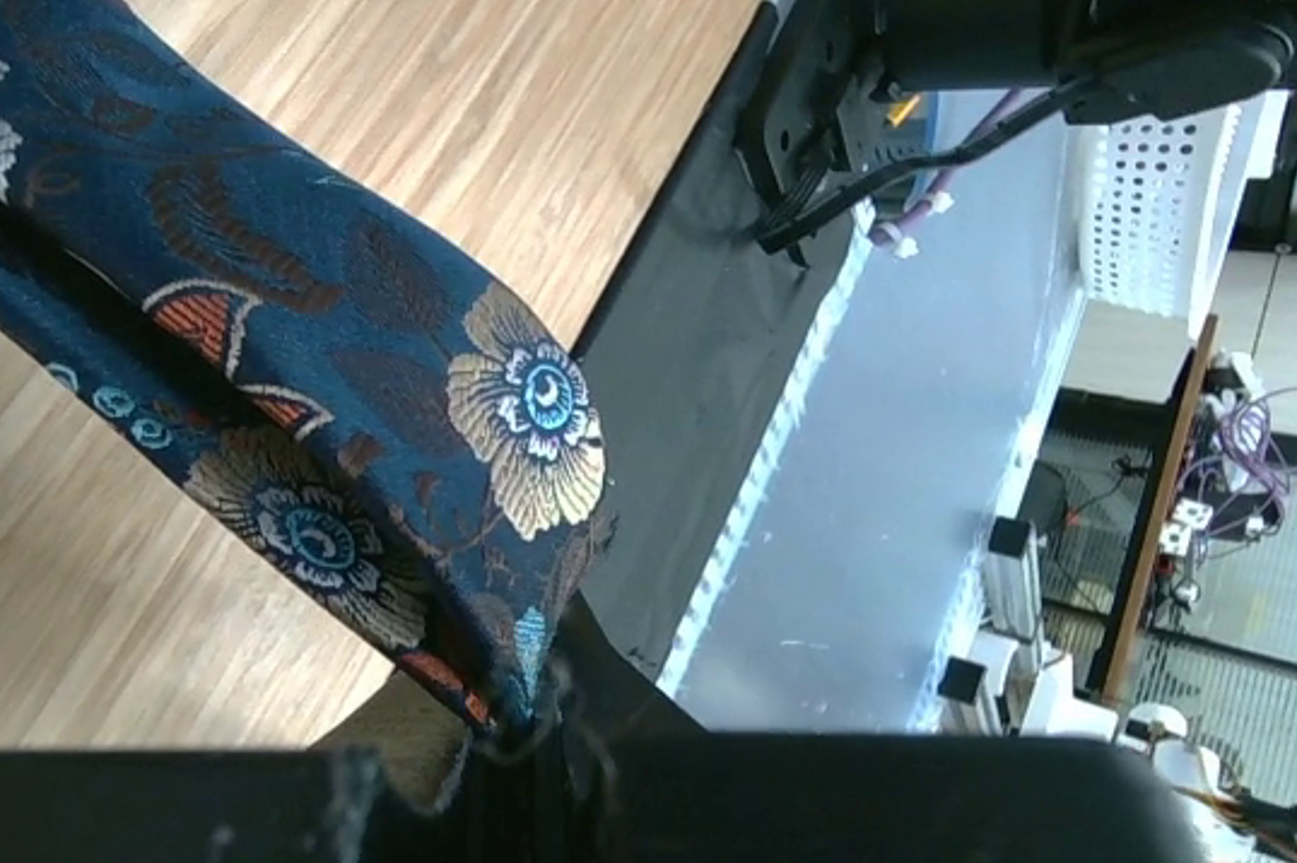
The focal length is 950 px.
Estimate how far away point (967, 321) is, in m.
0.513
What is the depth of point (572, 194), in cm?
22.8
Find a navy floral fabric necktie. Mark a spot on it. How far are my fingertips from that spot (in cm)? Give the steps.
Where the fingertips would meet: at (518, 570), depth ≈ 14.9 cm
Navy floral fabric necktie: at (314, 365), depth ≈ 8.7 cm
Ahead = object depth − fingertip depth = 8.7 − 14.9 = -6.2 cm
Right of the fingertips ≈ -1.7 cm
Down from the fingertips ≈ -2.6 cm
Distance = √(ahead² + right² + down²) = √((-6.2)² + (-1.7)² + (-2.6)²) = 6.9 cm
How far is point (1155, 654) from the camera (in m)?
2.858
